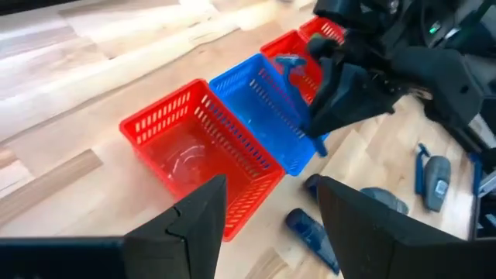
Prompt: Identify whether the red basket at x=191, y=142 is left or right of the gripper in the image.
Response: left

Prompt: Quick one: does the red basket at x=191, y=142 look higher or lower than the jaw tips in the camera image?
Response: higher

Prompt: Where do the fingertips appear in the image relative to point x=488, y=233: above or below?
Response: above

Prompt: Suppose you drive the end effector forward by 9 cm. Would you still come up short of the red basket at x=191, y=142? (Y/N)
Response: Y

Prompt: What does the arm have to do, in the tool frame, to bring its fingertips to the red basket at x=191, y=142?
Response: 8.5 cm left; 5.4 cm down; 20.4 cm forward

